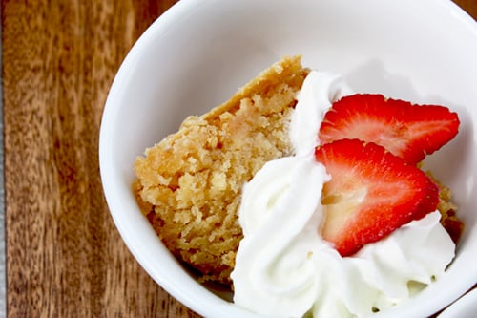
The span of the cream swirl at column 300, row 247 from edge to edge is 0.058 metres.
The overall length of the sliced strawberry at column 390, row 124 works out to 0.036 metres.
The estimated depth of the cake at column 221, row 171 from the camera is 0.295 metres.
